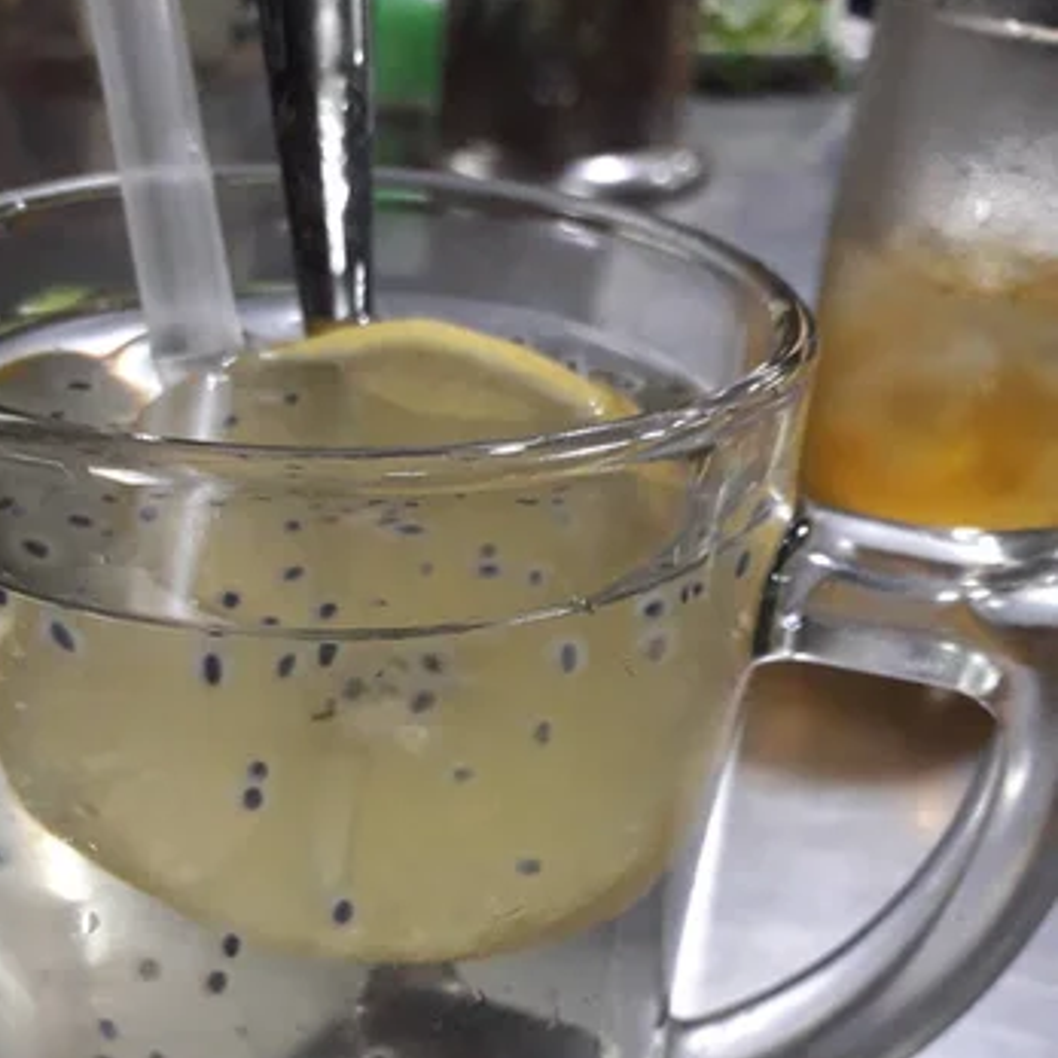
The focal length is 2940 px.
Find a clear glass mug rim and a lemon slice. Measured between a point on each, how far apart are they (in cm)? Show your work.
Clear glass mug rim: at (333, 464), depth ~ 22.6 cm
Lemon slice: at (394, 718), depth ~ 23.9 cm
Gap across the image ~ 2.0 cm
Depth gap = 23.9 - 22.6 = 1.3 cm
Total distance = sqrt(gap across the image**2 + depth gap**2) = sqrt(2.0**2 + 1.3**2) = 2.4 cm
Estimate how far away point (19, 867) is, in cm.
25.6
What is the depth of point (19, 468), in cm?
23.3
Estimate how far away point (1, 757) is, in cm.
25.2
